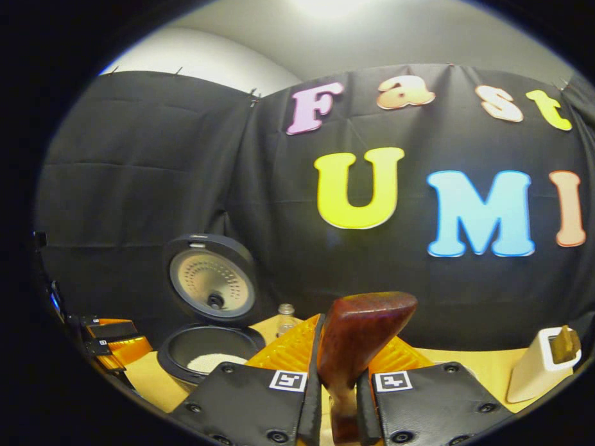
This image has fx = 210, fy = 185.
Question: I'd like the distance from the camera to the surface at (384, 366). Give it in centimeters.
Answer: approximately 6.8 centimeters

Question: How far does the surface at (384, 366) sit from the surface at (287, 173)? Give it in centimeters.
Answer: approximately 85.9 centimeters

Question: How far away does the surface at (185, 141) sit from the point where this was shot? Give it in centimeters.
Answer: approximately 97.6 centimeters

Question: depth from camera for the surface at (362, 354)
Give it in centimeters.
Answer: approximately 5.7 centimeters

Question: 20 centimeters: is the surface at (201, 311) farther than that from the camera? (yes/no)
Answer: yes

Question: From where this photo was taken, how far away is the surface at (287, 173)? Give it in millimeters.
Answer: approximately 861 millimeters

